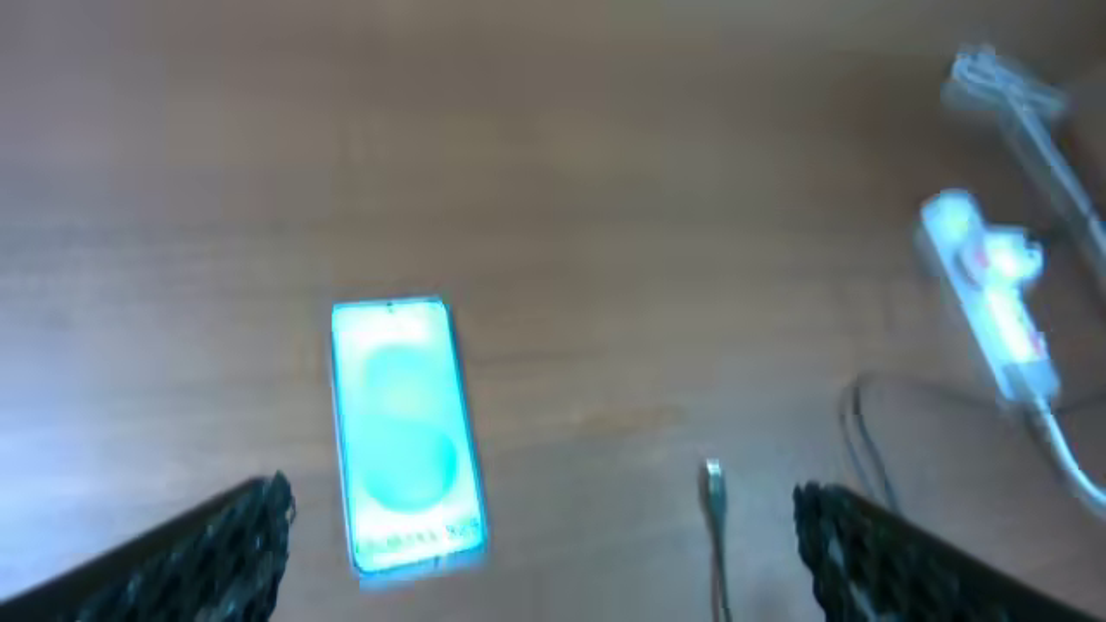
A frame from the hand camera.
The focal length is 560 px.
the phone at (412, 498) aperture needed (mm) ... 70
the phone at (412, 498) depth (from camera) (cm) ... 29.9
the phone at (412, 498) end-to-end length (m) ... 0.152
